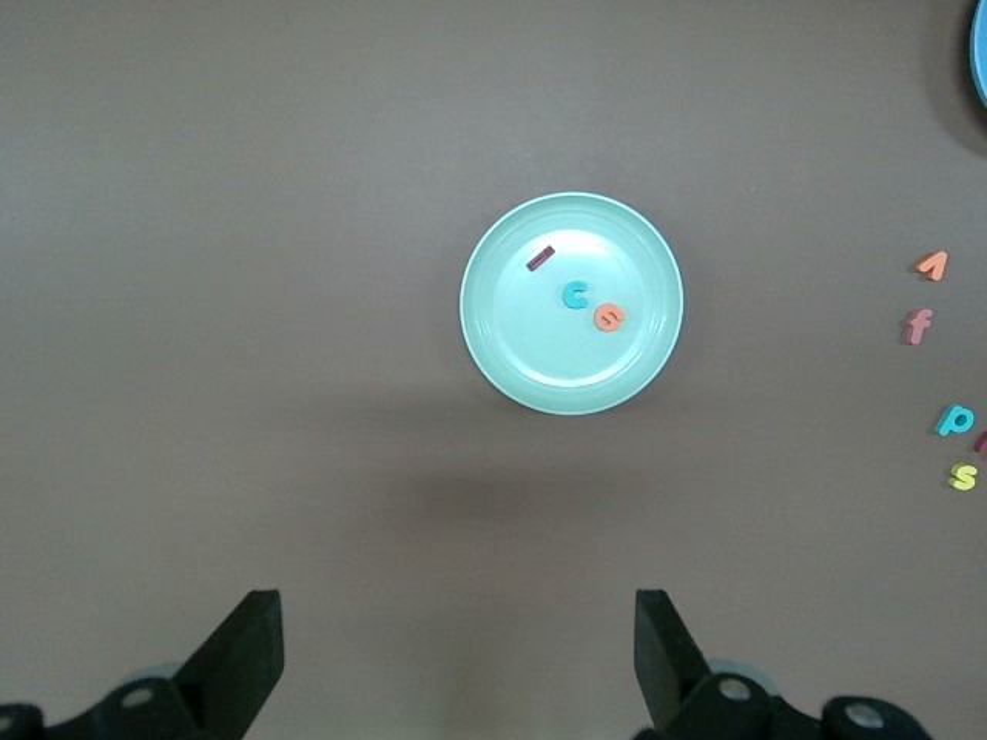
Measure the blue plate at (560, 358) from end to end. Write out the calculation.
Real size ≈ 19.6 cm
Edges: (460, 303), (682, 303)
Size in pixels = 682 - 460 = 222 px
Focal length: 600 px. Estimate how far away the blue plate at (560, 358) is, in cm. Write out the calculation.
Depth = focal length * real size / size in pixels = 600 * 19.6 / 222 = 53.0 cm
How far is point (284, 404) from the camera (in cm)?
57.4
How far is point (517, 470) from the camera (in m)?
0.581
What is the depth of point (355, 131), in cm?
52.9
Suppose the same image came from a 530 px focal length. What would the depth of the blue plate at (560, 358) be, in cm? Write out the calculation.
Depth = focal length * real size / size in pixels = 530 * 19.6 / 222 = 46.8 cm
